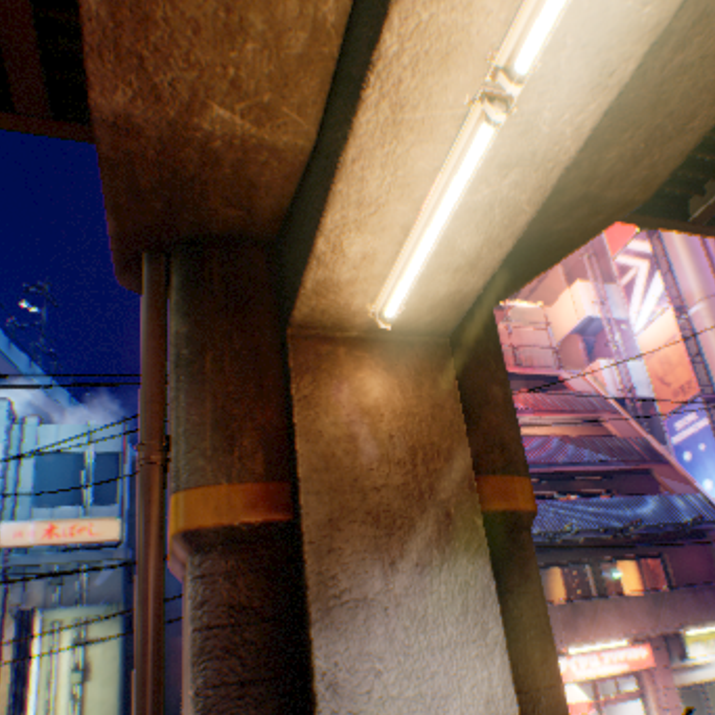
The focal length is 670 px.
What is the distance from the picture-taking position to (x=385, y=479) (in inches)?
214

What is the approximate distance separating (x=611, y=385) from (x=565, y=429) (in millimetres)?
4487

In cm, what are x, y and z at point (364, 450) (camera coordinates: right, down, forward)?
(9, 78, 554)

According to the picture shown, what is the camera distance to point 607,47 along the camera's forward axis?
3.71m

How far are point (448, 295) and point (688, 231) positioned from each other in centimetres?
633

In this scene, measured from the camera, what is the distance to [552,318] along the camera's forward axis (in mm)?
35522

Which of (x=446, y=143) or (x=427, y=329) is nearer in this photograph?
(x=446, y=143)

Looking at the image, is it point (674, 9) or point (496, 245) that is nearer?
point (674, 9)

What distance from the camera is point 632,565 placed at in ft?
71.8

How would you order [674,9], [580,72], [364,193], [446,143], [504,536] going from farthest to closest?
[504,536] > [364,193] > [446,143] > [580,72] > [674,9]

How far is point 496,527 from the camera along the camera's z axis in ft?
19.3

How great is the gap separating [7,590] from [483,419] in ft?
53.5

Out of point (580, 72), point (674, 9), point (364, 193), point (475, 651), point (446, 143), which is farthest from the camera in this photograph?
point (475, 651)

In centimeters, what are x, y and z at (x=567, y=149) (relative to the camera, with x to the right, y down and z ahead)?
(139, -135, 435)

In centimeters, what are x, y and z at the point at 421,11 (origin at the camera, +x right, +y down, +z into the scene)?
(35, -172, 349)

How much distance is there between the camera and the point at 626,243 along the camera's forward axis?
32.7m

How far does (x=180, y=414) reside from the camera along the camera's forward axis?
583 centimetres

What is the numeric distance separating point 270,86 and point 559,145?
1.89 meters

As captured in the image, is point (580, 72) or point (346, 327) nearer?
point (580, 72)

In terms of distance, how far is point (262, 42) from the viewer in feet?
14.2

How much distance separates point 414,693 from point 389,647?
369mm

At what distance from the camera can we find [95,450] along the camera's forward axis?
20514 mm

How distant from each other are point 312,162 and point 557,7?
2248 millimetres
